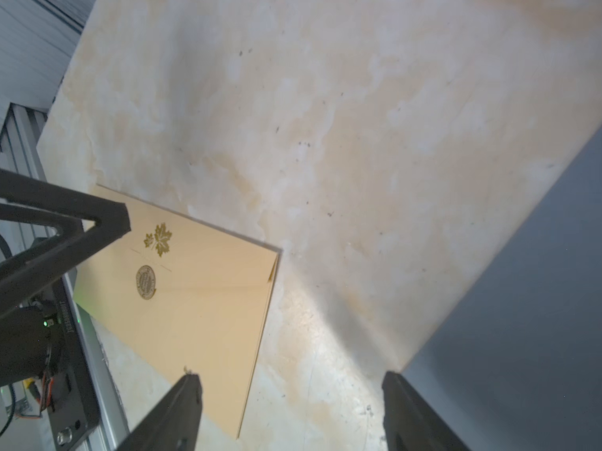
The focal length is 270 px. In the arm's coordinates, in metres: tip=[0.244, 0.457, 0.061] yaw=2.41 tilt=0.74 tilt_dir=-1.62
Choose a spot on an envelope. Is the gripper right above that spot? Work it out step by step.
Envelope: pixel (206, 305)
Going straight down, the gripper lands at: (336, 346)
Error right in the image: about -0.089 m
Error up in the image: about 0.010 m
Image right, in the arm's axes = (cos(yaw), sin(yaw)) = (cos(2.41), sin(2.41)) = (-0.744, 0.668)
Image up, in the arm's axes = (-sin(yaw), cos(yaw)) = (-0.668, -0.744)
Move = error right * image right + error up * image up = -0.089 * (-0.744, 0.668) + 0.010 * (-0.668, -0.744) = (0.060, -0.067) m
New position = tip + move = (0.244, 0.457) + (0.060, -0.067) = (0.304, 0.390) m
Distance to move = sqrt(0.060^2 + (-0.067)^2) = 0.090 m
Lined up (within 0.02 m)? 0.090 >= 0.02, so no
